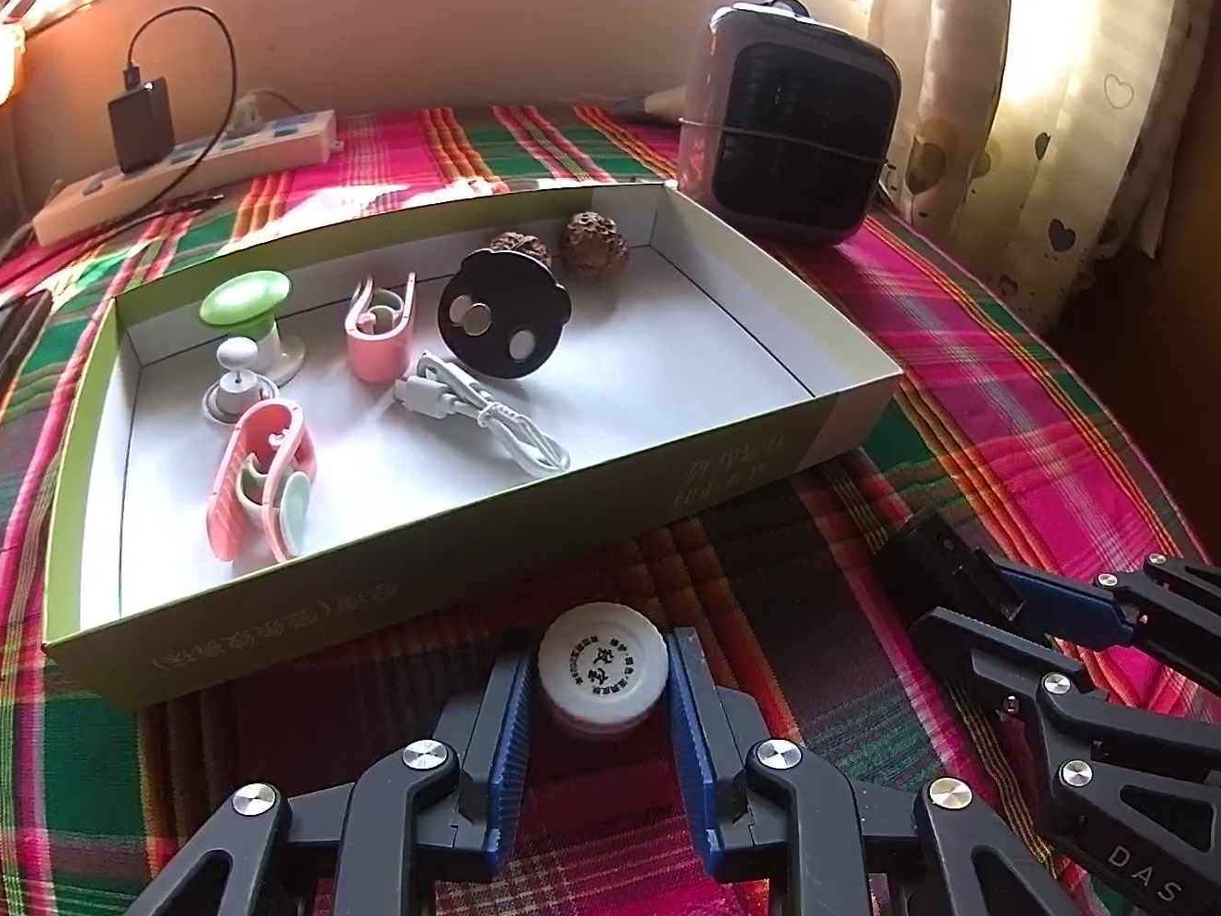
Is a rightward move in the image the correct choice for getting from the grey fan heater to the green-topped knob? no
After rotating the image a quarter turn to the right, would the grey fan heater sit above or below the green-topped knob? below
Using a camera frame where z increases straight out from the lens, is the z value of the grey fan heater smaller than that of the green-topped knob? no
